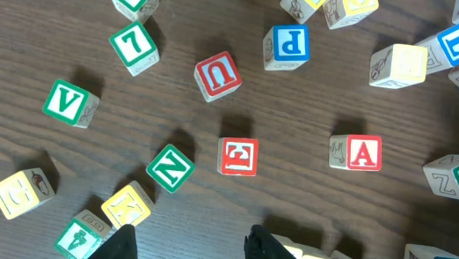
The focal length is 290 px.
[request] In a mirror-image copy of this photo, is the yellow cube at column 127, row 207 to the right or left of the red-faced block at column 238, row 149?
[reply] right
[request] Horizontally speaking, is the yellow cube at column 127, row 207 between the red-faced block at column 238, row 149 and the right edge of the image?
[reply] no
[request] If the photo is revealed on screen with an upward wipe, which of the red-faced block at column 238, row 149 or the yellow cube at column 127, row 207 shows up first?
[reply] the yellow cube
